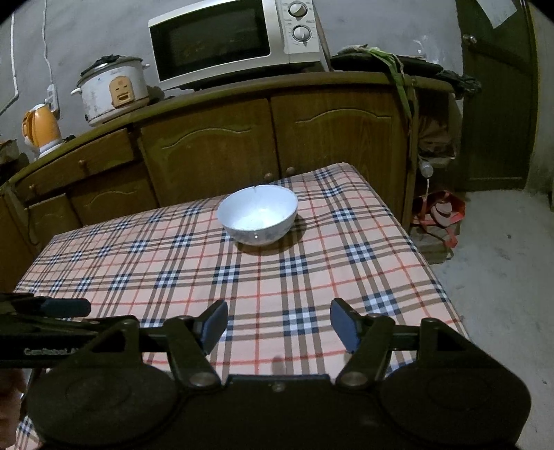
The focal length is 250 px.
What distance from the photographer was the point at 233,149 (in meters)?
0.65

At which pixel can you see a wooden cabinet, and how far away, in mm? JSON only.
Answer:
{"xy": [214, 155], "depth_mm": 656}

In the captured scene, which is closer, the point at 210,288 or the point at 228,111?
the point at 210,288

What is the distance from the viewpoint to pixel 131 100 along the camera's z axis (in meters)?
0.71

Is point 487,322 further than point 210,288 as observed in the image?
Yes

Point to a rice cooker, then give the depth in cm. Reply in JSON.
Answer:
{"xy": [111, 90], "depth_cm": 64.0}

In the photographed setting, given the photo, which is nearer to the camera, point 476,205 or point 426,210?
point 426,210

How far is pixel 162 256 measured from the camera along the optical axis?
439mm

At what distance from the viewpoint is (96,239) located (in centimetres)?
52.4

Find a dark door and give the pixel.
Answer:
[495, 103]

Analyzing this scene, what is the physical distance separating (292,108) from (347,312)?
0.60 metres

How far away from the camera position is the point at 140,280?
38.8cm

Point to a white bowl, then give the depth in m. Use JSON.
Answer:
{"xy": [258, 215], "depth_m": 0.453}

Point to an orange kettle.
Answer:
(40, 130)

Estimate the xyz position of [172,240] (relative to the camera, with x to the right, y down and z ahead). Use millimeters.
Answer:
(-205, -3, 472)

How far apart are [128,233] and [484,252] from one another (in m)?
1.34

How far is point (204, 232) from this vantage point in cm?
47.7

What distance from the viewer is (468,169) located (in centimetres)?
121.2

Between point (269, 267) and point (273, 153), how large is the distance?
380 millimetres

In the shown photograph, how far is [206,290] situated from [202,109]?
0.47 meters

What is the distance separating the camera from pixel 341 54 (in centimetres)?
63.9

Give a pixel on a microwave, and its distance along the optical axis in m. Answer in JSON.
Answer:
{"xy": [235, 38], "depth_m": 0.525}

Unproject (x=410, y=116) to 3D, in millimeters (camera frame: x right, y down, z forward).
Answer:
(324, -310, 526)
